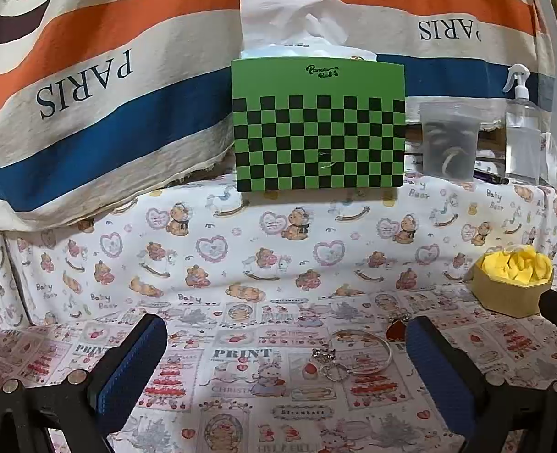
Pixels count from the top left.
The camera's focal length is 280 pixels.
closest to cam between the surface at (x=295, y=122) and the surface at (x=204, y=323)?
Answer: the surface at (x=295, y=122)
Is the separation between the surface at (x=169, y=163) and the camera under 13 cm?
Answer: no
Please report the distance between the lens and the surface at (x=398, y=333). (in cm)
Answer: ~25.6 cm
